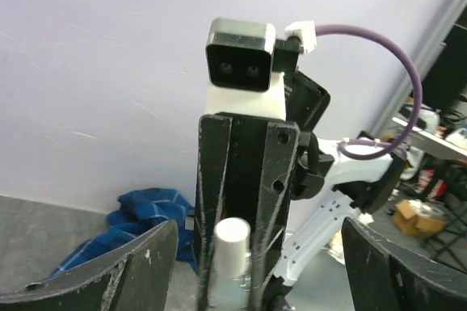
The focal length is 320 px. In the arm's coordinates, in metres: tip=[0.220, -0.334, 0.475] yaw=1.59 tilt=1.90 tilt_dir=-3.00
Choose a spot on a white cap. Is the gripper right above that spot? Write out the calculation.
White cap: at (232, 230)
Where the gripper would land: (242, 262)
Gap right in the picture ≈ -0.011 m
Gap up in the picture ≈ 0.002 m
Picture right, in the arm's axes = (cos(yaw), sin(yaw)) = (cos(1.59), sin(1.59)) = (-0.019, 1.000)
Picture up, in the arm's axes = (-sin(yaw), cos(yaw)) = (-1.000, -0.019)
Move = gap right * picture right + gap up * picture up = -0.011 * (-0.019, 1.000) + 0.002 * (-1.000, -0.019) = (-0.002, -0.011) m
New position = tip + move = (0.220, -0.334) + (-0.002, -0.011) = (0.218, -0.345) m
Distance to move = sqrt((-0.002)^2 + (-0.011)^2) = 0.011 m
Lined up (within 0.02 m)? 0.011 < 0.02, so yes
